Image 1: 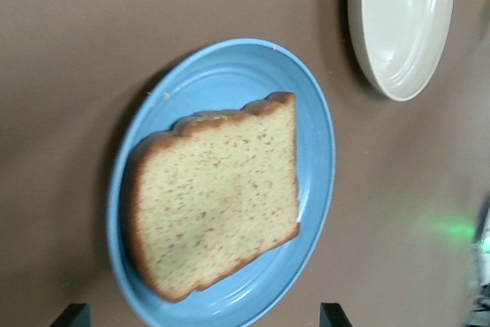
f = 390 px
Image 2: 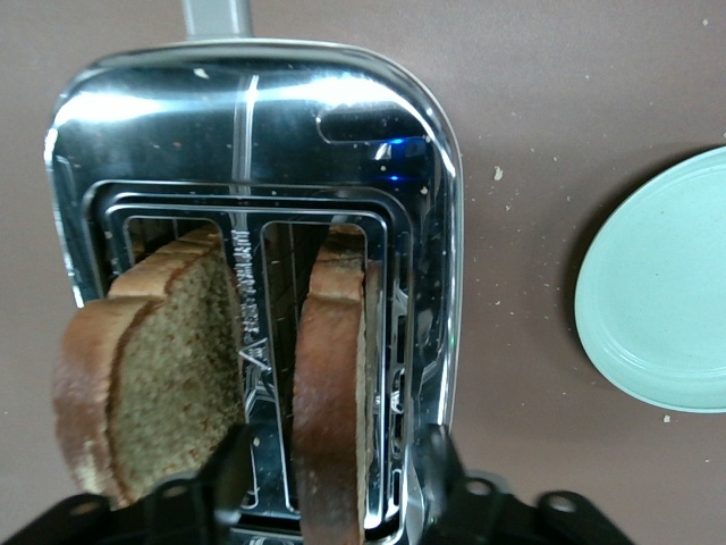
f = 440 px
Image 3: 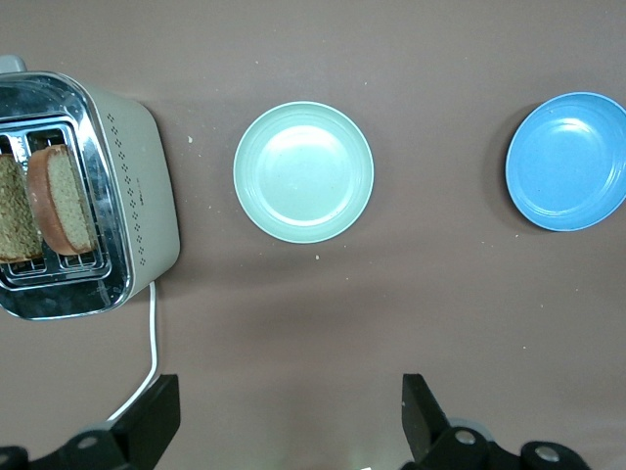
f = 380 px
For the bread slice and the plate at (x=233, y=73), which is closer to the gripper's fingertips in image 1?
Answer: The bread slice
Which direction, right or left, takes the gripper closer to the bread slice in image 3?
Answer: Left
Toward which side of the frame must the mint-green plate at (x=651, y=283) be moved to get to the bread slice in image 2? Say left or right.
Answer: Left
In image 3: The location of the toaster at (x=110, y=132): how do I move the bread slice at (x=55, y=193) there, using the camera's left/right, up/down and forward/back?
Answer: 2.1 centimeters to the right / 6.9 centimeters up / 5.2 centimeters forward
